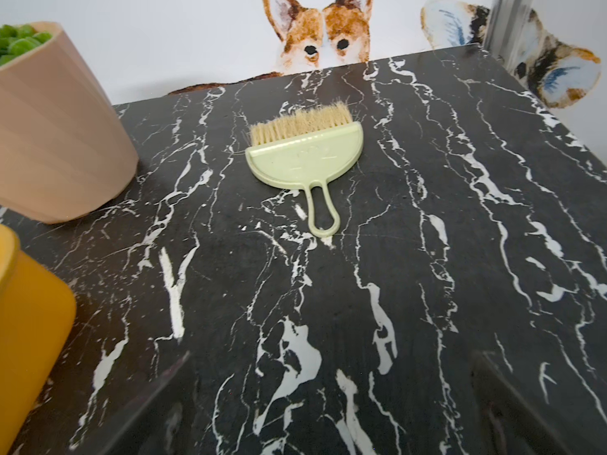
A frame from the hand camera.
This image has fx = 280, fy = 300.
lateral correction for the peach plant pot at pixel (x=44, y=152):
left
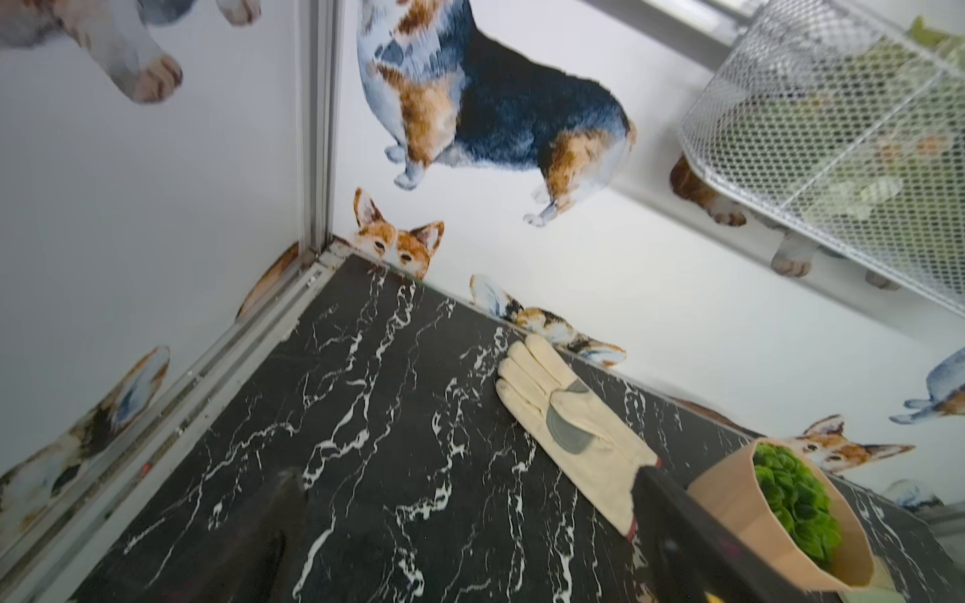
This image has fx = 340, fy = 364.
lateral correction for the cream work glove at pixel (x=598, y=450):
right
